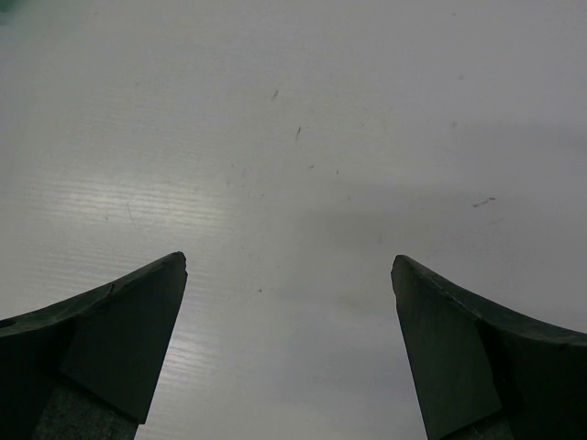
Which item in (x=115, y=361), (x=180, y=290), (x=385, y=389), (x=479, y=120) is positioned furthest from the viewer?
(x=479, y=120)

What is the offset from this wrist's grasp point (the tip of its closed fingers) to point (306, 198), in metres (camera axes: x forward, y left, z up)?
(0.120, -0.010, 0.033)

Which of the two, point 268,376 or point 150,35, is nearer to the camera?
point 268,376

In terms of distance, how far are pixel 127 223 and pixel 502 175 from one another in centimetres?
28.3

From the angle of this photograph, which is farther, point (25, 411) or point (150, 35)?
point (150, 35)

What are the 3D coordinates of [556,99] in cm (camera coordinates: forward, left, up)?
(27.6, -19.8, 9.2)

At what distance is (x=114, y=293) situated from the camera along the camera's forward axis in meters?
0.099

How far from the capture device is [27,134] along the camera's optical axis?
279mm

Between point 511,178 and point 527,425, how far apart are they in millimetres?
246

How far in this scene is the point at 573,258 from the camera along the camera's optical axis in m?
0.261

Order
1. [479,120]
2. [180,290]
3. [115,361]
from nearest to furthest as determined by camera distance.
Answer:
[115,361] < [180,290] < [479,120]

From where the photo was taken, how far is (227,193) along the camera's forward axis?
0.887 feet

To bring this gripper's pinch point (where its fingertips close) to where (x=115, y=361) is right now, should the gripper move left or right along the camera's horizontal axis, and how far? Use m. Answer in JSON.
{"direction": "left", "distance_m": 0.044}

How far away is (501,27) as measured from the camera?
0.285m

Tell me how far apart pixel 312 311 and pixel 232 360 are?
6.6cm

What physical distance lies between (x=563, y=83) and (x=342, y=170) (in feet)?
0.613

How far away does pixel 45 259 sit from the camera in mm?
266

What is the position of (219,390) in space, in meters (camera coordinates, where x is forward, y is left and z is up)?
(0.252, 0.057, -0.122)

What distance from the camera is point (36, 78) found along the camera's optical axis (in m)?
0.285

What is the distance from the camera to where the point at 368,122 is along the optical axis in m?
0.276

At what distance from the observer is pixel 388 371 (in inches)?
9.94

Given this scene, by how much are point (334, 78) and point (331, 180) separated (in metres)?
0.081

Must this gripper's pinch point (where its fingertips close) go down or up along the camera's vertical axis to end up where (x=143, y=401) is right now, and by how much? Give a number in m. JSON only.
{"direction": "down", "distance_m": 0.039}

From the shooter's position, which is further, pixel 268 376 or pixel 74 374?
pixel 268 376

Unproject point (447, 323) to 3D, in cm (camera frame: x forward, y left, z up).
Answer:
(9.2, -3.8, -2.7)

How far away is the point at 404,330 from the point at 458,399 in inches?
1.85

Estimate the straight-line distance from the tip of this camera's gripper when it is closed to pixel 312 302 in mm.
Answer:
119
